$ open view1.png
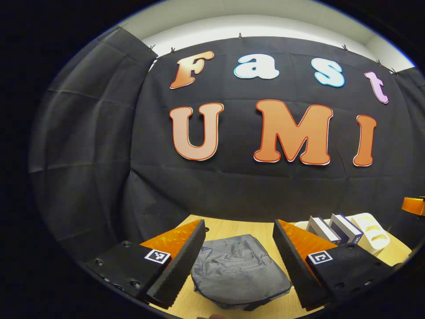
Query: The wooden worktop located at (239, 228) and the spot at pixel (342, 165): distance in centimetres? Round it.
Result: 63
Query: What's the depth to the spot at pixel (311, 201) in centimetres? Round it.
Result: 52
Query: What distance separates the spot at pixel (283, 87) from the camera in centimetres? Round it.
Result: 50
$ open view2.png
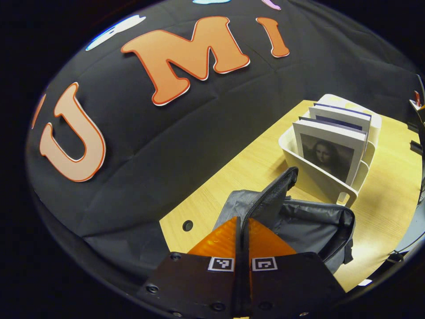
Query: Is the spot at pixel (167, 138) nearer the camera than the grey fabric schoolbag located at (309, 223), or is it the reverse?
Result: grey fabric schoolbag located at (309, 223)
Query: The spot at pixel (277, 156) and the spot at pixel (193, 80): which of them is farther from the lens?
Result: spot at pixel (277, 156)
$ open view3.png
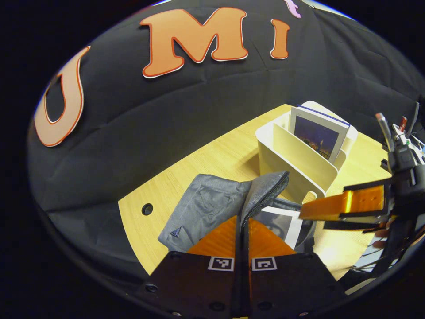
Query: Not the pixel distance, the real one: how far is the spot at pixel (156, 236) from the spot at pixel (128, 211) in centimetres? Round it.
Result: 20
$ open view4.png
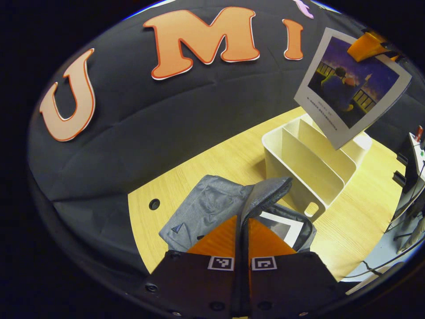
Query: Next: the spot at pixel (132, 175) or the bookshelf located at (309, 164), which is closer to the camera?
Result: bookshelf located at (309, 164)
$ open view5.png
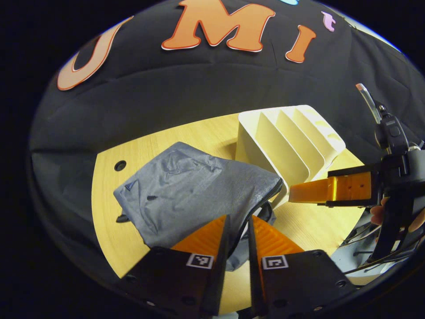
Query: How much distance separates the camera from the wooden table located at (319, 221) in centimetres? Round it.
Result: 30
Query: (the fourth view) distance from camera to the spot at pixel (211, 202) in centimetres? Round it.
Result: 42
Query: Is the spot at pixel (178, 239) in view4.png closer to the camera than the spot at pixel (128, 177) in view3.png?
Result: yes
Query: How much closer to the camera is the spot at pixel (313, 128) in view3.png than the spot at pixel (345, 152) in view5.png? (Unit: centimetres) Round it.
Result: 20
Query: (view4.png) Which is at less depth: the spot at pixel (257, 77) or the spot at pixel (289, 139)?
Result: spot at pixel (289, 139)
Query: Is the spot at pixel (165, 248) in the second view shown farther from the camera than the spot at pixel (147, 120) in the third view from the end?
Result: yes
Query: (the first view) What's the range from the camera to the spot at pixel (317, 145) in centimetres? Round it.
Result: 47
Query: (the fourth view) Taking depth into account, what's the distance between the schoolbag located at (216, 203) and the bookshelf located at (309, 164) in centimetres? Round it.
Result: 30
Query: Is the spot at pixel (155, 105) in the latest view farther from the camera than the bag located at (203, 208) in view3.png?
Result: yes
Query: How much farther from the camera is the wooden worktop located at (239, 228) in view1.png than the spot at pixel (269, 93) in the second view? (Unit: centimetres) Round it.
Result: 11
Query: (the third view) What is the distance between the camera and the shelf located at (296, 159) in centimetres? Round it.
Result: 38
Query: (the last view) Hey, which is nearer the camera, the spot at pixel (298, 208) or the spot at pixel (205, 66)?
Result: spot at pixel (298, 208)
